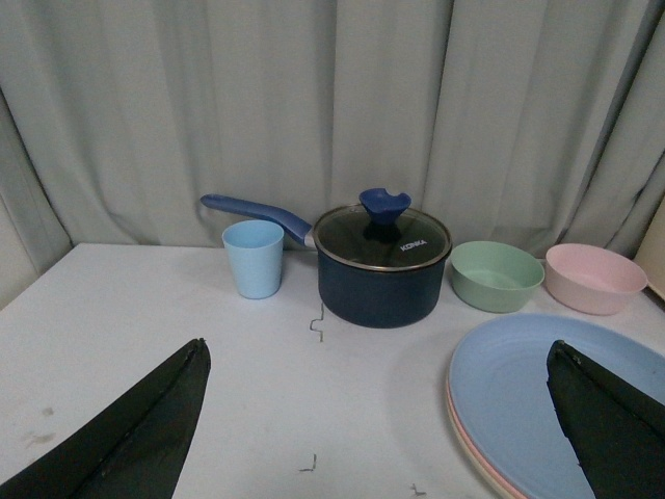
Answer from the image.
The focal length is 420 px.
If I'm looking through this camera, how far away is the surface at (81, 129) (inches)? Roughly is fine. Roughly 21 in
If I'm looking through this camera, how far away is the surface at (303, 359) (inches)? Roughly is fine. Roughly 18 in
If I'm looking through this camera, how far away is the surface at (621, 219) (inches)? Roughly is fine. Roughly 23 in
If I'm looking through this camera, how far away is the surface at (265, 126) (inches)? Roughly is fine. Roughly 20 in
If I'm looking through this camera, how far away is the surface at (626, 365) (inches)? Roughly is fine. Roughly 17 in
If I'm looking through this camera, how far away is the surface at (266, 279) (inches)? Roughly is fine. Roughly 21 in
